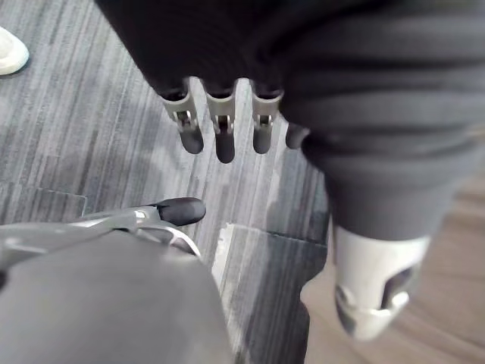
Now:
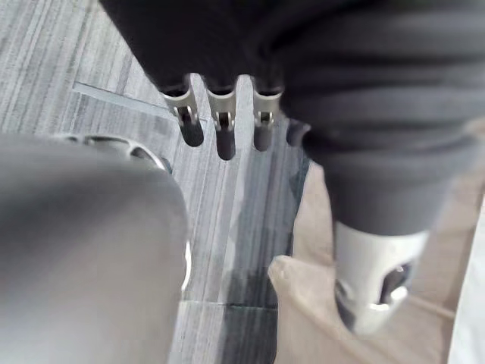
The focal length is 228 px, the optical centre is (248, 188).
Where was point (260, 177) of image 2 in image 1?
hidden
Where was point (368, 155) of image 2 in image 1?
on the gripper
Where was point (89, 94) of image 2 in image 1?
hidden
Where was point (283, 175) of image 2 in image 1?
hidden
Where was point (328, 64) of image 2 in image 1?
on the gripper
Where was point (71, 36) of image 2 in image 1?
out of view
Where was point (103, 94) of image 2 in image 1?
hidden
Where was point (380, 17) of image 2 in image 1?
on the gripper
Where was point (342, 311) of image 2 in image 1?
on the gripper
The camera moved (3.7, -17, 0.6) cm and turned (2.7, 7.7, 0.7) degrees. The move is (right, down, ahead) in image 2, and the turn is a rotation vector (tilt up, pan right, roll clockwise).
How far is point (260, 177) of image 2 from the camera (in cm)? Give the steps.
Same point in image 1: hidden, so can't triangulate
Depth ~ 72.0 cm
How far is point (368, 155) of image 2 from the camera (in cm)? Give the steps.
Same point in image 1: it moves with the camera, so can't triangulate
Depth ~ 6.0 cm
